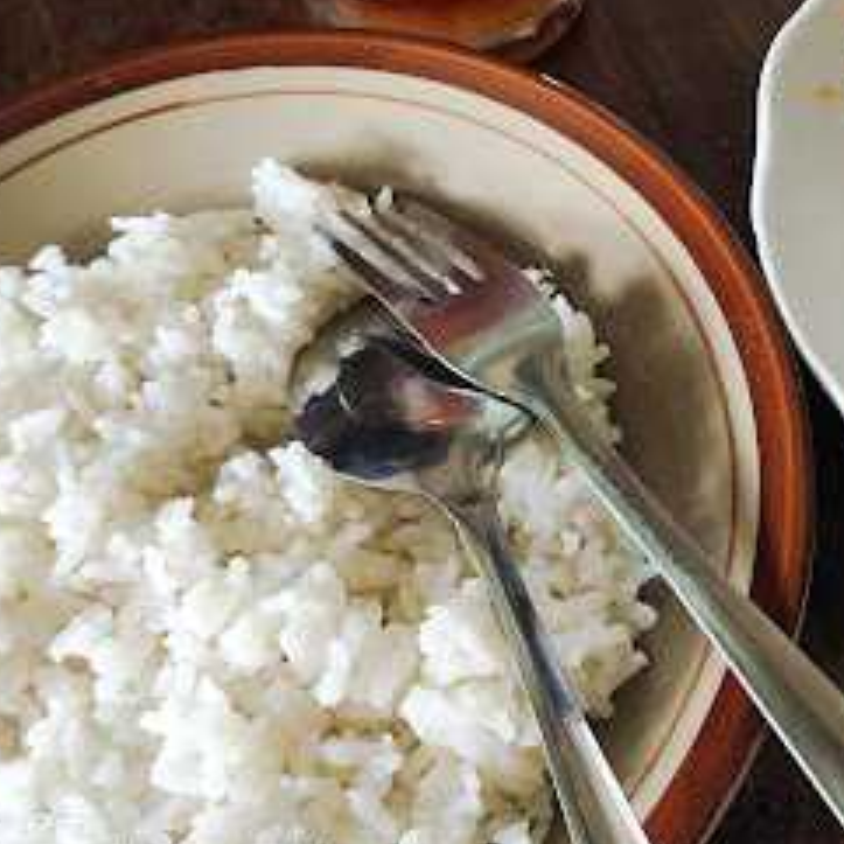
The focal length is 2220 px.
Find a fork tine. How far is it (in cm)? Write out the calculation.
Location: (376, 264)
Edge pixels: (330, 229), (432, 299)
Apparent size = √((432 - 330)² + (299 - 229)²) = 124 px
Actual size ≈ 2.8 cm
Depth = focal length · actual size / apparent size = 2220 · 2.8 / 124 = 50.1 cm
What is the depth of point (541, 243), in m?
0.516
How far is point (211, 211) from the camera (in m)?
0.524
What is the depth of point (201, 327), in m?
0.501
